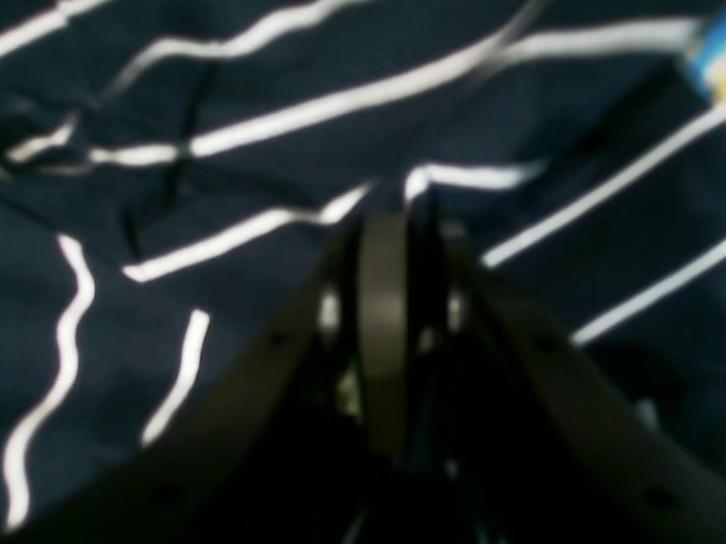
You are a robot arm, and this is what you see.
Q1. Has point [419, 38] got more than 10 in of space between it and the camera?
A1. no

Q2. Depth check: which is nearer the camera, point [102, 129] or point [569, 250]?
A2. Closer: point [569, 250]

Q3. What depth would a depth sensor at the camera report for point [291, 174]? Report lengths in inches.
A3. I'd say 5.2 in.

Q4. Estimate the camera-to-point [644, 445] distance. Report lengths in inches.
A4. 2.4 in or so.

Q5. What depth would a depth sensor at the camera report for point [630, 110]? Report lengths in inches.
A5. Roughly 4.8 in from the viewpoint.

